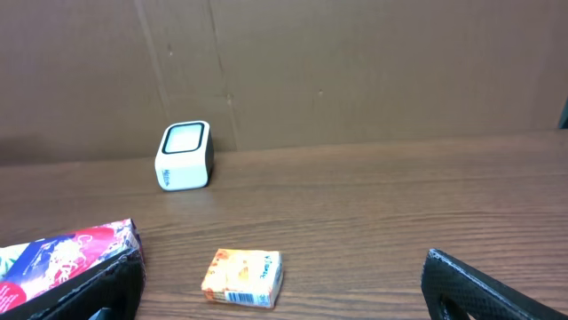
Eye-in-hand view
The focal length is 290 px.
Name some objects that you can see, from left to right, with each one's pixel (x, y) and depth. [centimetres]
1. colorful pink purple package: [27, 271], 28.6 cm
2. white cube device: [185, 156], 49.8 cm
3. small orange box: [252, 278], 28.8 cm

